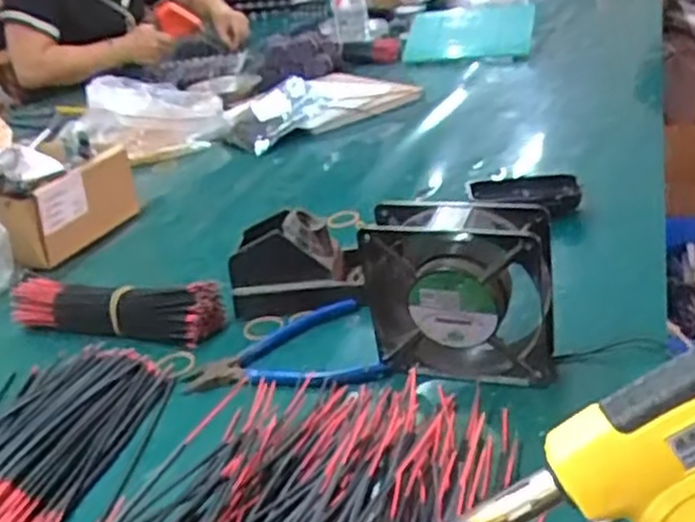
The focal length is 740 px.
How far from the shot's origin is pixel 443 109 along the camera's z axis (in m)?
1.27

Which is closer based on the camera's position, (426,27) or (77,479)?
(77,479)

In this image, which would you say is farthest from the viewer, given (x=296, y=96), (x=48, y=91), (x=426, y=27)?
(x=48, y=91)

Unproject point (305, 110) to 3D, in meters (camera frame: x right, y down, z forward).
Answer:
(-0.063, -0.228, 1.121)

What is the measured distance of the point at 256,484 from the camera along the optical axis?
0.43 m

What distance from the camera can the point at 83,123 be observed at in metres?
1.14

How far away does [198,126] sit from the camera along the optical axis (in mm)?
1156

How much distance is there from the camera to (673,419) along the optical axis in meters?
0.21

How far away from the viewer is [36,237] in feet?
2.58

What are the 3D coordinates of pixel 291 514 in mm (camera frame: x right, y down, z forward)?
(-29, 129, 377)

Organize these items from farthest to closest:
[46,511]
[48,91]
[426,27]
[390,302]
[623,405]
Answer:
[48,91] → [426,27] → [390,302] → [46,511] → [623,405]

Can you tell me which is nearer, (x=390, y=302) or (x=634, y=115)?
(x=390, y=302)

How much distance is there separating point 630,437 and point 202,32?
5.594 feet

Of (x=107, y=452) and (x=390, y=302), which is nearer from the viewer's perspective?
(x=107, y=452)

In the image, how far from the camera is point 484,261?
18.42 inches

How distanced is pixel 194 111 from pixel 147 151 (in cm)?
12.1

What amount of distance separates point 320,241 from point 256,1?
2.13m

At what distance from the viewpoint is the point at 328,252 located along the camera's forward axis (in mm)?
627

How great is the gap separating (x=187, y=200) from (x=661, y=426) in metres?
0.83

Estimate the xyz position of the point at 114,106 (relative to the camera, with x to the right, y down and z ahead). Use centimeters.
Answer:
(-35.7, -23.7, 114.8)

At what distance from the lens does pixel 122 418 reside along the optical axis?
20.75 inches

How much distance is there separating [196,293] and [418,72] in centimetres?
87.4

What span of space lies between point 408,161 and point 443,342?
1.661 ft
